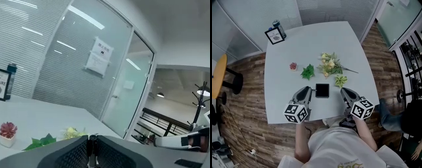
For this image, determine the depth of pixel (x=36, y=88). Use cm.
Roughly 86.5 centimeters from the viewpoint.
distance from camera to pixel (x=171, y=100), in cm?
Estimated at 458.9 centimeters.
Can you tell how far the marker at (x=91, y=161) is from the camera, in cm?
It's about 8.8 centimeters away.
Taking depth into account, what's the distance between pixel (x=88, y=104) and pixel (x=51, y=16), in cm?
Somewhere around 129.0 centimeters.
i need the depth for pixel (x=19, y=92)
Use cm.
Around 74.4 centimeters.
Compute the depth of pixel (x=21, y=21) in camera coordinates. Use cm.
The camera is 66.1 centimeters from pixel (x=21, y=21).
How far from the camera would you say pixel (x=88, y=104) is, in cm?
Maybe 128.6 centimeters.
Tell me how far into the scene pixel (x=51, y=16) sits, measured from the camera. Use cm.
That's 85.1 centimeters.
